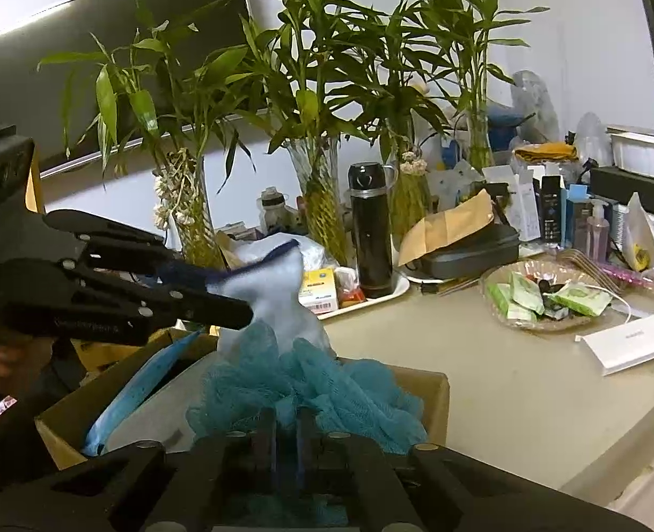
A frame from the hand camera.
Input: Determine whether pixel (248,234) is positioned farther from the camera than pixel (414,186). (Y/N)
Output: Y
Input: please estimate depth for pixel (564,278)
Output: Roughly 670 millimeters from the viewpoint.
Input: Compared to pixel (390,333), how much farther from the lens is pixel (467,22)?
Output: Depth difference is 178 millimeters.
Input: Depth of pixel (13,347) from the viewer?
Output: Around 175 millimeters.
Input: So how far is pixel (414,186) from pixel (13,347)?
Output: It comes to 831 millimeters.
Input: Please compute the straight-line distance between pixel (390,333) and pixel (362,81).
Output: Just about 528 millimeters.
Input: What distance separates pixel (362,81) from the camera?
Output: 798 millimeters or so.
